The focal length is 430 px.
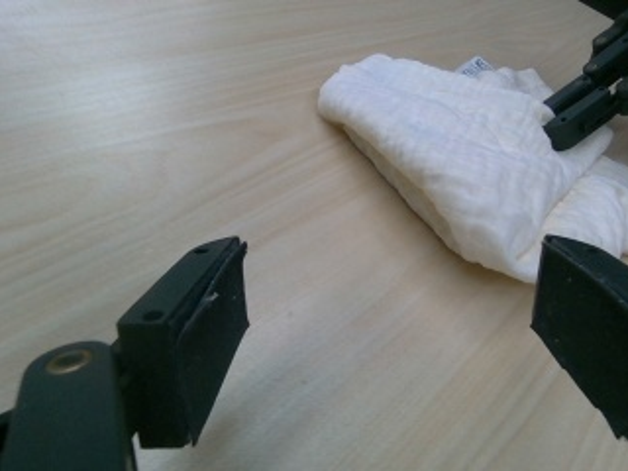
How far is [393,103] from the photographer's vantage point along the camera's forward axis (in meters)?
0.22

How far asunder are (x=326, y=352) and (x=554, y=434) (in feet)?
0.28

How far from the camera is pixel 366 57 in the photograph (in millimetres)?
285

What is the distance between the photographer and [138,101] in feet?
0.69

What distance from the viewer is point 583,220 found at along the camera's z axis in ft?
0.66

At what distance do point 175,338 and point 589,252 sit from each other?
3.20 inches

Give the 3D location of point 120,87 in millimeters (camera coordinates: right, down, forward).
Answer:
(-93, -72, 214)

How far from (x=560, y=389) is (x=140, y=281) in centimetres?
16.0

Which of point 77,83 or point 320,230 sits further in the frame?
point 77,83

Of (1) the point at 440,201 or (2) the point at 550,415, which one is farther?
(1) the point at 440,201

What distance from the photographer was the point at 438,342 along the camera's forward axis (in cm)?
15.8

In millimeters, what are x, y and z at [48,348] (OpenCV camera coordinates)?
(-79, 34, 133)

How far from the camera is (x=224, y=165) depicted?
194 millimetres

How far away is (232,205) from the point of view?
18.1cm

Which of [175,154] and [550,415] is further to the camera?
[175,154]

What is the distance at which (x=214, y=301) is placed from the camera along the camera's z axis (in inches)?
3.22

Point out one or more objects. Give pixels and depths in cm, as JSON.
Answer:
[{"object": "worktop", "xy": [81, 118], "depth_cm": 19.5}, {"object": "white cloth", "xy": [483, 167], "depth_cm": 18.7}]

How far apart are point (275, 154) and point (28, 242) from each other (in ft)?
0.34
